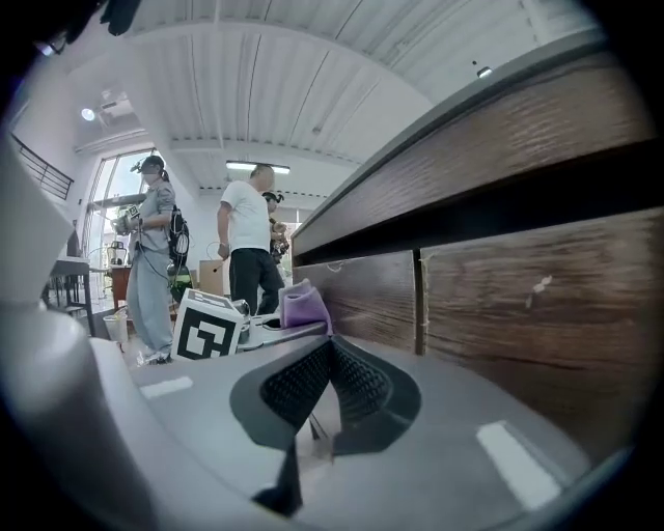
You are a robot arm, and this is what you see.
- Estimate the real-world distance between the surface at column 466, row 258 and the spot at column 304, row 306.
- 7.5 inches
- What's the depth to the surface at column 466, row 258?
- 3.0 inches
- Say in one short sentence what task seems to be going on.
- A gripper is being held or moved close to wooden drawer-like panels, perhaps to handle the furniture, though the exact task isn't clear.
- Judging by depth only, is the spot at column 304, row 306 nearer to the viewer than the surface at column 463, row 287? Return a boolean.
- false
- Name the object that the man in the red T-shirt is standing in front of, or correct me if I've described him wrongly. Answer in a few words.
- The man's T-shirt is white, not red.
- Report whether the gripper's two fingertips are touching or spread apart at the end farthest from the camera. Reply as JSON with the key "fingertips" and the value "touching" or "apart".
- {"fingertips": "touching"}
